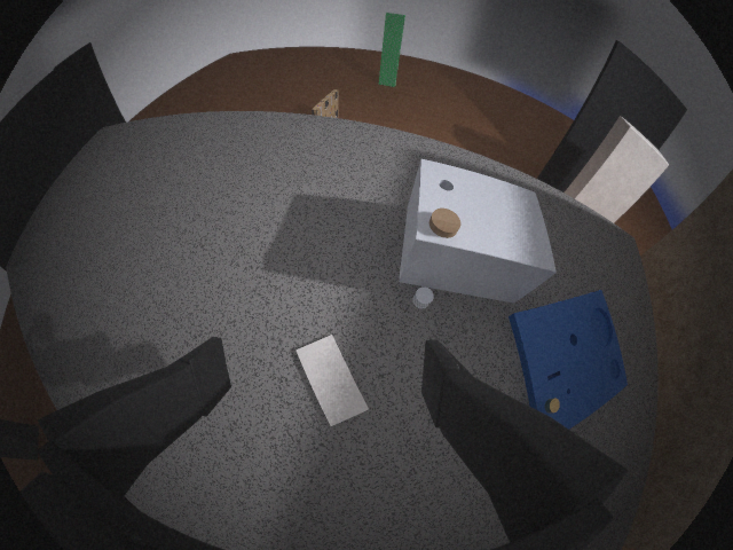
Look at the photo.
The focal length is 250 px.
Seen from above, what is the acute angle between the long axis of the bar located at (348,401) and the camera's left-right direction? 64°
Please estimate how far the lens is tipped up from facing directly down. 27°
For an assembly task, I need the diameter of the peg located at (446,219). 2.3 centimetres
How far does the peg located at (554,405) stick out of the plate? 0.8 centimetres
